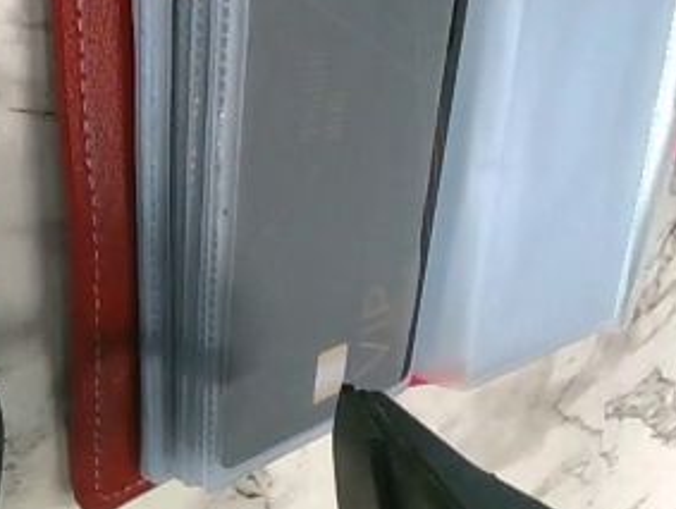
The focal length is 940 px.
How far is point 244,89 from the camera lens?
13.7 cm

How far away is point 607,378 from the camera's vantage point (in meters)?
0.302

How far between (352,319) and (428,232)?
0.024 m

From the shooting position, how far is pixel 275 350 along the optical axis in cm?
16.5

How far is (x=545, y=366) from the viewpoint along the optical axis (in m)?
0.273

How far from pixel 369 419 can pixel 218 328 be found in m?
0.035

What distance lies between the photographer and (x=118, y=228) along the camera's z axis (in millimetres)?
146

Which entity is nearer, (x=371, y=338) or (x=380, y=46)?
(x=380, y=46)

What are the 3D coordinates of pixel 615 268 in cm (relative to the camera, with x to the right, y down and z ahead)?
(6.4, 0.4, 23.1)

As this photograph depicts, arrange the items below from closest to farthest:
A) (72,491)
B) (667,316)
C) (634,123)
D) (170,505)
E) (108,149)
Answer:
(108,149), (72,491), (170,505), (634,123), (667,316)

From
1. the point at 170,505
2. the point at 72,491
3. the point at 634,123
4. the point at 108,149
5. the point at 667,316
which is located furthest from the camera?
the point at 667,316

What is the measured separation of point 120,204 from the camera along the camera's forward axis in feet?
0.475

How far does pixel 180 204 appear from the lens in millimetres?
144

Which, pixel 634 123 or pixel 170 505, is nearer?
pixel 170 505

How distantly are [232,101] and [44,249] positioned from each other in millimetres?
40

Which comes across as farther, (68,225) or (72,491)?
(72,491)

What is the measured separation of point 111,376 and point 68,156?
0.131 ft

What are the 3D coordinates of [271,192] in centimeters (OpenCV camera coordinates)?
(-1.1, -1.0, 15.0)

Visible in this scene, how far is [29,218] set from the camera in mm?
143

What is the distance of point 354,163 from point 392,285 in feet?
0.103

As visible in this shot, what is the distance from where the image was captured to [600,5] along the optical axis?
7.49 inches

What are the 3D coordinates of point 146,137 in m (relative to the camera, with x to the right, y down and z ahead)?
(-0.029, -0.018, 0.140)

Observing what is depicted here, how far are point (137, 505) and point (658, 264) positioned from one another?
181 mm
